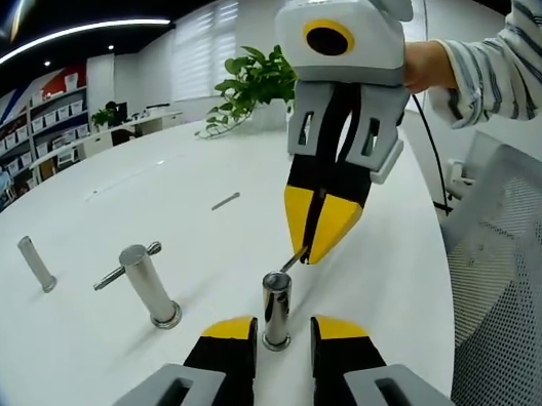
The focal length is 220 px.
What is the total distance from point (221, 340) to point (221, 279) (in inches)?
4.06

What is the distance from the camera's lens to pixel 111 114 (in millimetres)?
2302

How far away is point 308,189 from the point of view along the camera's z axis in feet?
0.439

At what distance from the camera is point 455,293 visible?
154mm

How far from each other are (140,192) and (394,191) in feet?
1.481

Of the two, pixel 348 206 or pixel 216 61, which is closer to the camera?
pixel 348 206

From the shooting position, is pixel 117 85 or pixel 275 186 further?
pixel 117 85

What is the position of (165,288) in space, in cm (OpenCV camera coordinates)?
(-9.2, 7.1, 16.1)

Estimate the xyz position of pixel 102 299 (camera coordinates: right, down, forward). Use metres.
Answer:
(-0.157, 0.083, 0.139)

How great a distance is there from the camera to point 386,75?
0.329 feet

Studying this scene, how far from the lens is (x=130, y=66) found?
11.771ft

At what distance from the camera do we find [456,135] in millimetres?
1558

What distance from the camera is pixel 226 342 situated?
0.240 feet

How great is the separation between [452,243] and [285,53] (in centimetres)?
28.8

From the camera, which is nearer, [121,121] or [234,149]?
[234,149]

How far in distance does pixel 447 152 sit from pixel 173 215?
2473mm

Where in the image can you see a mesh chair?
[523,280]

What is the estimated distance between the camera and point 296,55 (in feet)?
0.374
